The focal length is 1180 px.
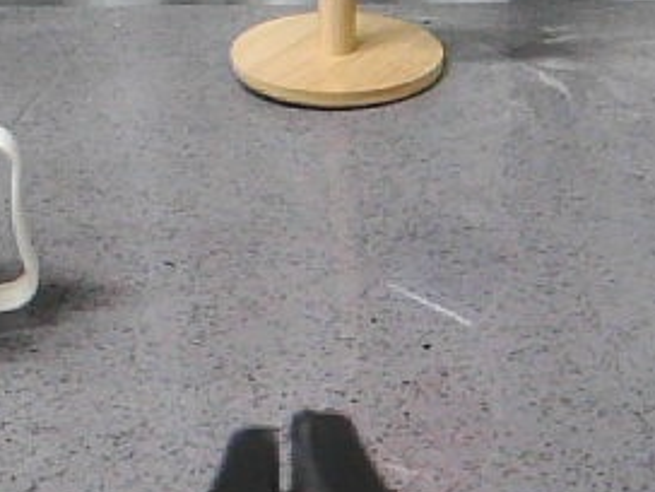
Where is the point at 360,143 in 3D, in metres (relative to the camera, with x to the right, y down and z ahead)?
(0.017, -0.053, 0.610)

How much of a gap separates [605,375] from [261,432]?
0.34 metres

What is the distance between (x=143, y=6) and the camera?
2.701ft

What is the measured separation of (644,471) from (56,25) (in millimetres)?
542

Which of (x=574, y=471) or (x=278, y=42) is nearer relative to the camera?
(x=574, y=471)

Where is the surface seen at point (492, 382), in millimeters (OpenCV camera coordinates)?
(59, 48, 430)

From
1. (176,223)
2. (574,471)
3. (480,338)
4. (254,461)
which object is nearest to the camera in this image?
(254,461)

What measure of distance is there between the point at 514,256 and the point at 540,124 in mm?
140

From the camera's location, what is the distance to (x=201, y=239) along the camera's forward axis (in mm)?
528

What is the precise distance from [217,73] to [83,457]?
1.156 feet

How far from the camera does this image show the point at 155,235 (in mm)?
533

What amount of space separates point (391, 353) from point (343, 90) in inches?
9.23

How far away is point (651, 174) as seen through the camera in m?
0.57

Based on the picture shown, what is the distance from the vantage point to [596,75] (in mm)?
681

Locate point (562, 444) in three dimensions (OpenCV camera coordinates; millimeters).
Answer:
(77, 65, 400)

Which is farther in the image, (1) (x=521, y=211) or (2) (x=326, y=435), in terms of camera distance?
(1) (x=521, y=211)

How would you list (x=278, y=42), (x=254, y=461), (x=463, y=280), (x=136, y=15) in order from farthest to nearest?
(x=136, y=15), (x=278, y=42), (x=463, y=280), (x=254, y=461)

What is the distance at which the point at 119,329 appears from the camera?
468mm

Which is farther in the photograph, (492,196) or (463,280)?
(492,196)

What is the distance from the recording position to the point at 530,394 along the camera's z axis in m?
0.42

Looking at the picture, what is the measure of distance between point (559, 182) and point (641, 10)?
0.26 m

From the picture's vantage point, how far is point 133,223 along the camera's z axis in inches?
21.38

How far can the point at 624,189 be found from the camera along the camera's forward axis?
21.90 inches
